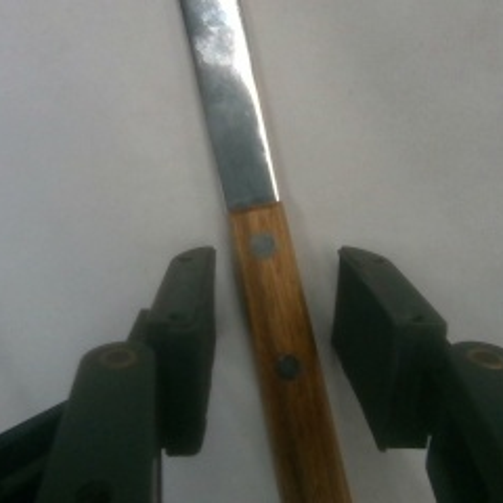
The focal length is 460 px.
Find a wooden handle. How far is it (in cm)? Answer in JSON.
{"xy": [313, 480], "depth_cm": 9.9}
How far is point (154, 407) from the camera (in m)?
0.06
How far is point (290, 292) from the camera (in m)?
0.10
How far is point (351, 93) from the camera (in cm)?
11.6
